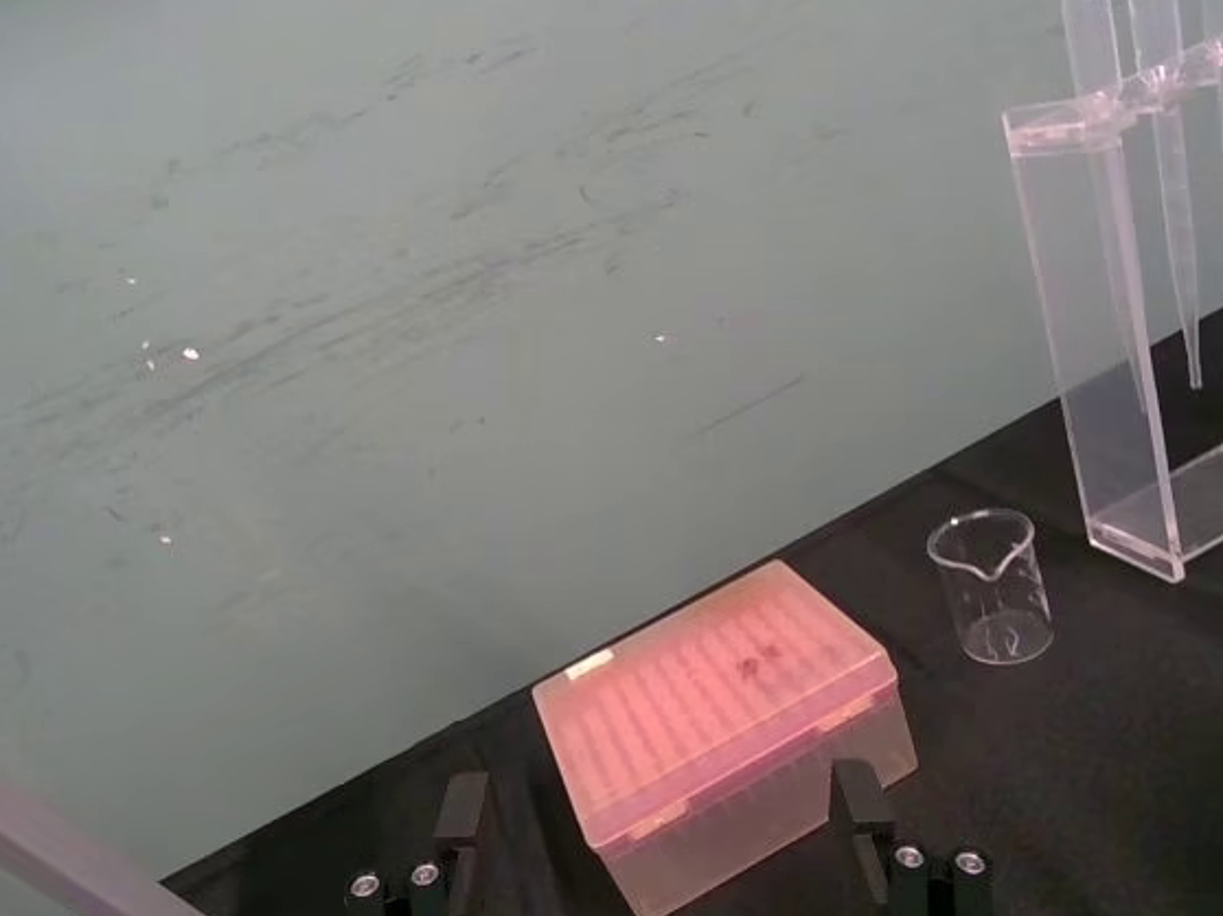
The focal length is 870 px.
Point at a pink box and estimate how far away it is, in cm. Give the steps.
Location: (713, 719)
Opposite edges: (576, 815), (882, 644)
Apparent span = sqrt((882 - 576)^2 + (815 - 644)^2) = 351 px
Physical span: about 11.5 cm
Distance from the camera = focal length * physical span / apparent span = 870 * 11.5 / 351 = 28.5 cm
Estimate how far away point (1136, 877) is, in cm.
23.5
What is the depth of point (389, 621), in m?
0.662
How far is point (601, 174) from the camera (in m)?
0.613
